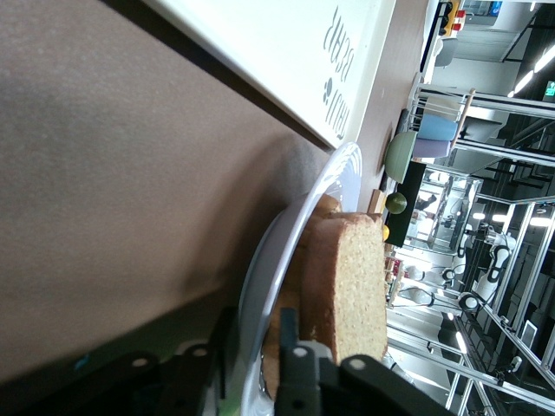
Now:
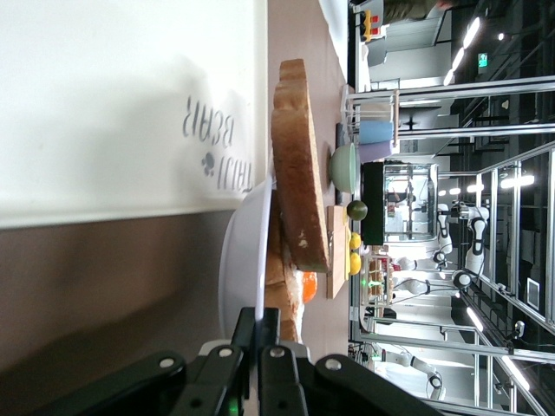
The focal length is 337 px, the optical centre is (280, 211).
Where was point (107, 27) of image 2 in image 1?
out of view
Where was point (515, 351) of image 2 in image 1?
[504, 384]
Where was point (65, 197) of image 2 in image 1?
[240, 53]
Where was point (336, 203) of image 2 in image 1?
[381, 189]
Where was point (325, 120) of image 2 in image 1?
[396, 102]
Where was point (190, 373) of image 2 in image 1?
on the gripper
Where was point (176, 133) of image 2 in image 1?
[320, 41]
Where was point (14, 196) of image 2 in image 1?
[211, 24]
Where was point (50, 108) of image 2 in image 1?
out of view
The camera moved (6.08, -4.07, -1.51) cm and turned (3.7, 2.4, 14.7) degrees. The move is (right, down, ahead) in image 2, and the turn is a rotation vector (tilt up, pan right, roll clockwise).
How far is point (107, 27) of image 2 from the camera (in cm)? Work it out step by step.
Same point in image 1: out of view, so can't triangulate
Depth ~ 17.1 cm
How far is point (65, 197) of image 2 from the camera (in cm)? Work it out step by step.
Same point in image 1: (240, 53)
Lens distortion: small
With the camera's turn undone = (240, 53) rotated by (-3.7, -2.4, -14.7) degrees = (192, 94)
Disparity in x = 192 - 65 = 127 px
Pixels from centre = 192 - 280 = -88 px
Depth = (focal length * move right - pixels from centre * move ahead) / disparity = (337 * 6.08 - (-88) * (-1.51)) / 127 = (2048.96 - 132.88) / 127 = 1916.08 / 127 = 15.1 cm
